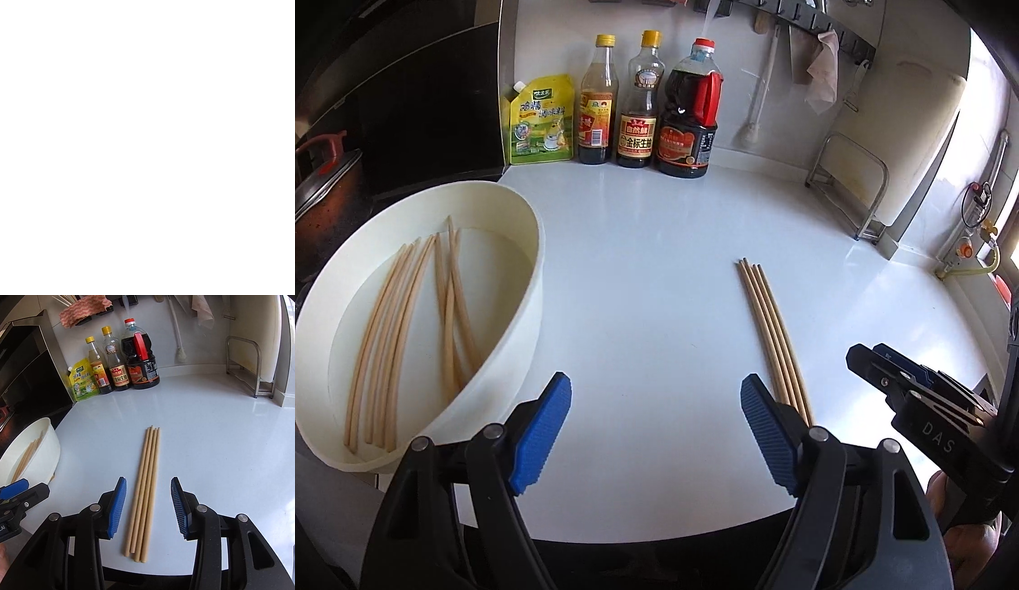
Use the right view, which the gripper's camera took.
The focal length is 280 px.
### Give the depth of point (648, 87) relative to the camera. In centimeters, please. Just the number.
34.6

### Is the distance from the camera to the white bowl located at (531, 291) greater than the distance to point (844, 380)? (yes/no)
No.

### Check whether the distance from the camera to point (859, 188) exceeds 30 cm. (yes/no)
Yes.

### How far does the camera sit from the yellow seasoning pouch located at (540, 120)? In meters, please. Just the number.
0.401

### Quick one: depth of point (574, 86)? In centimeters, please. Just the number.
37.6

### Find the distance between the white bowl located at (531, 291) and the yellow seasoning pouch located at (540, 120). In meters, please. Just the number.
0.445

